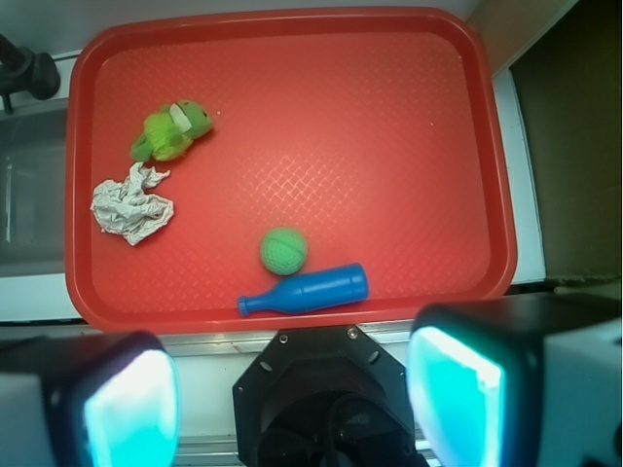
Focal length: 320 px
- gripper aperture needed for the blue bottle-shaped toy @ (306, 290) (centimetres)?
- Looks like 3 centimetres.
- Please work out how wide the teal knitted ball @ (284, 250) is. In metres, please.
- It measures about 0.04 metres.
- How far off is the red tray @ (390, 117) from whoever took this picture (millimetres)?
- 304 millimetres or so.
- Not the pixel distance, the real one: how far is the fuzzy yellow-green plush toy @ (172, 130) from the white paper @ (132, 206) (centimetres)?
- 7 centimetres or so.
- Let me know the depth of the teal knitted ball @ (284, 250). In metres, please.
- Close to 0.27 metres.
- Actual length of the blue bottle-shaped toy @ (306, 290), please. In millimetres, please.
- Roughly 110 millimetres at its longest.
